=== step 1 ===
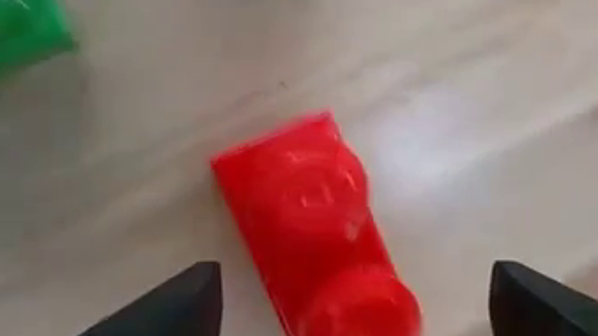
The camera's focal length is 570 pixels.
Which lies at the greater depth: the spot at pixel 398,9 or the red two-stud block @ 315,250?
the spot at pixel 398,9
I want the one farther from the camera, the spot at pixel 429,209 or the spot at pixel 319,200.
the spot at pixel 429,209
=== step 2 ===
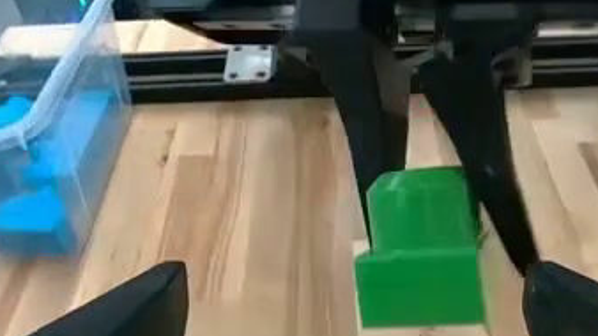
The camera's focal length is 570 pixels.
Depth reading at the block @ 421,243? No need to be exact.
15 centimetres
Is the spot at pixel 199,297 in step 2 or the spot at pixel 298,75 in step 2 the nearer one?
the spot at pixel 199,297 in step 2
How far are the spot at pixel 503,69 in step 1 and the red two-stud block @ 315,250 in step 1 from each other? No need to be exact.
8 centimetres
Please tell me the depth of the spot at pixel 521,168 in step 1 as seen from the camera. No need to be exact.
17 centimetres
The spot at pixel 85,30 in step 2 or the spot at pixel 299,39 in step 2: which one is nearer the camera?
the spot at pixel 299,39 in step 2
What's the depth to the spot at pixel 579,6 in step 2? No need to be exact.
16 centimetres
